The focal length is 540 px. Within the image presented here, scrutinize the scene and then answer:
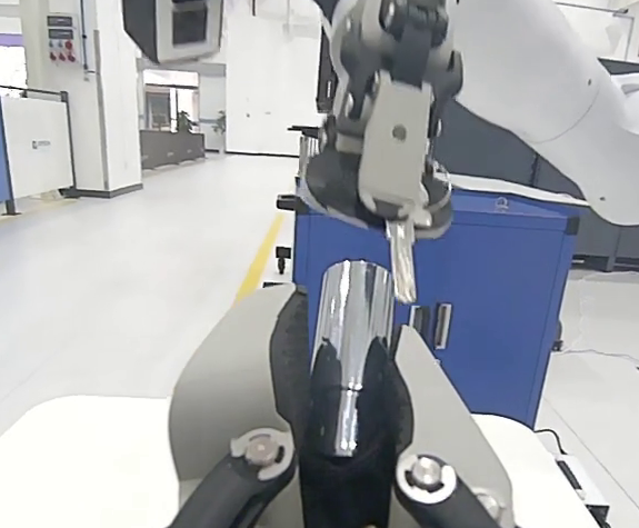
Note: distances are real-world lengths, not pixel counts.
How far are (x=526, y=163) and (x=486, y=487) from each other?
468.2cm

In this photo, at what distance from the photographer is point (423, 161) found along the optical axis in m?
0.205

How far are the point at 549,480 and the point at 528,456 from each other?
0.047m

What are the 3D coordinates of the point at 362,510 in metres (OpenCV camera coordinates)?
(0.009, 0.051, 0.104)

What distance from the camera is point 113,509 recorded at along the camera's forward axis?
1.479ft

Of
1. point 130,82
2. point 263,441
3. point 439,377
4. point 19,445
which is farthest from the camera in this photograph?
point 130,82

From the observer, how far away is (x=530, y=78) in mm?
378

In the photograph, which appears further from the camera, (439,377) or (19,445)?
(19,445)

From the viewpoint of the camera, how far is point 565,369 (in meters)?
2.469

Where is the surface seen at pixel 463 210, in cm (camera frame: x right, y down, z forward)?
(31.4, -11.5, 116.8)

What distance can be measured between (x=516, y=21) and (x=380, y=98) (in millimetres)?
212

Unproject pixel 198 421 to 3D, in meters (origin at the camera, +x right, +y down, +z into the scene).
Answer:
(-0.022, 0.028, 0.093)

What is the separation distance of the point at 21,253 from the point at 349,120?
421.3 centimetres

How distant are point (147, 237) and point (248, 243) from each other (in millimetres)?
855

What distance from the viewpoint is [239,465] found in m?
0.084

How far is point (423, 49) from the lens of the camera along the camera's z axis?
206 mm

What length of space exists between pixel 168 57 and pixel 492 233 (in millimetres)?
1023

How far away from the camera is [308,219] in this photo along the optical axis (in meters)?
1.135

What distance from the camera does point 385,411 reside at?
0.362 ft

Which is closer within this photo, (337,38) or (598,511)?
(337,38)

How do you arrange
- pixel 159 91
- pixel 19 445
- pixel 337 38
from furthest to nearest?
1. pixel 159 91
2. pixel 19 445
3. pixel 337 38

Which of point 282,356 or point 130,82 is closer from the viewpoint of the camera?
point 282,356

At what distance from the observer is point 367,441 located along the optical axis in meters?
0.108
